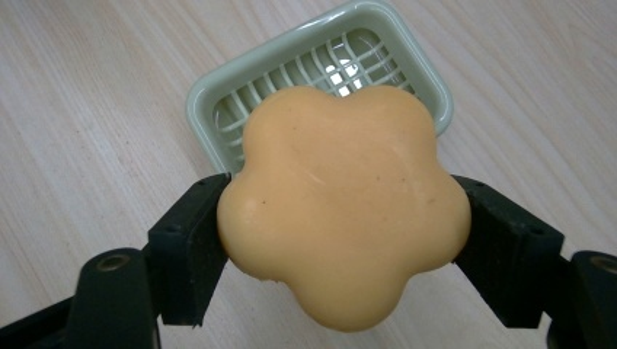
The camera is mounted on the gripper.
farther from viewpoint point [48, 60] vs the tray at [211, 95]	point [48, 60]
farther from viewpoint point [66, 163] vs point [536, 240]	point [66, 163]
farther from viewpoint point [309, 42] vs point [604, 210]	point [604, 210]
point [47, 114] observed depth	181 mm
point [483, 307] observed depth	177 mm
